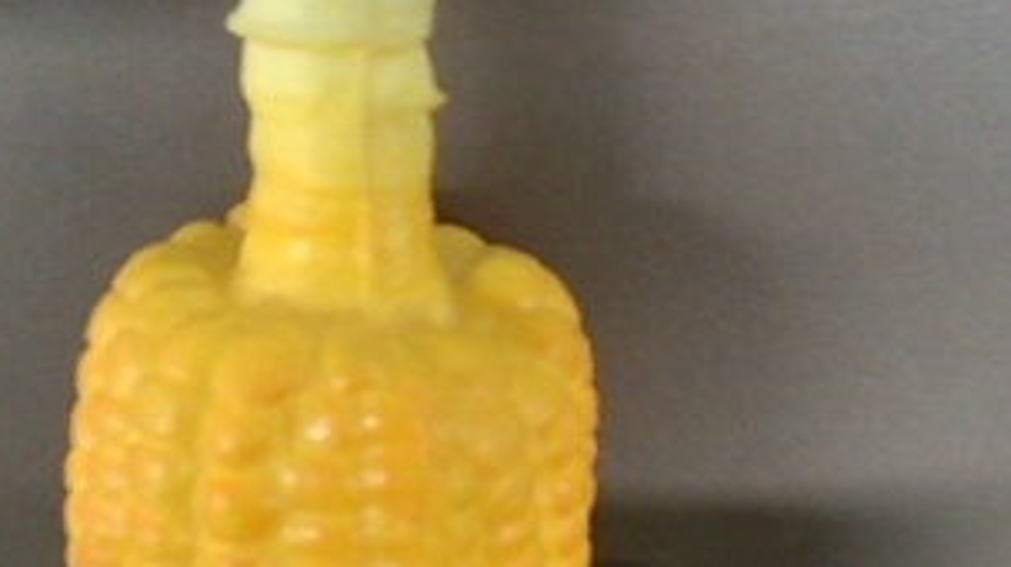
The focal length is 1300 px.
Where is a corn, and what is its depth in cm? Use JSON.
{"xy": [331, 475], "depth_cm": 10.9}
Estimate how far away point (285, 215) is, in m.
0.117
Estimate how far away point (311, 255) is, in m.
0.117
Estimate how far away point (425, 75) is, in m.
0.119
